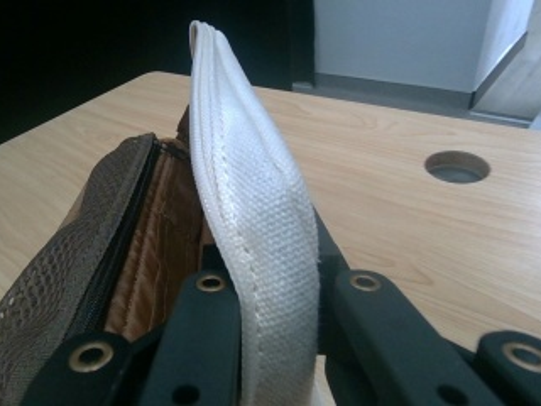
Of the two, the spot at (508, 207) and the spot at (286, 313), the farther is the spot at (508, 207).
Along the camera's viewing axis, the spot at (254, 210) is 3.1 inches out.
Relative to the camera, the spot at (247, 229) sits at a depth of 3.0 inches.
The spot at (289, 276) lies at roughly 3.0 inches from the camera.
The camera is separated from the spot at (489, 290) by 9.2 inches.
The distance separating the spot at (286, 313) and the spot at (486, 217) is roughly 10.1 inches.
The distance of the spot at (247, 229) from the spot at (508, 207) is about 10.9 inches.
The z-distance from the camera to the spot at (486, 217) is 11.1 inches.
